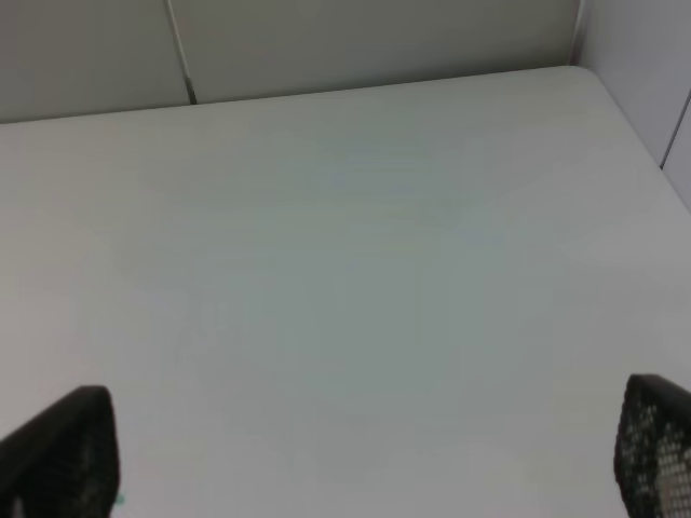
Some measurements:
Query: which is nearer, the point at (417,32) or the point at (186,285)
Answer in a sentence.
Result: In this photo, of the point at (417,32) and the point at (186,285), the one closer to the camera is the point at (186,285).
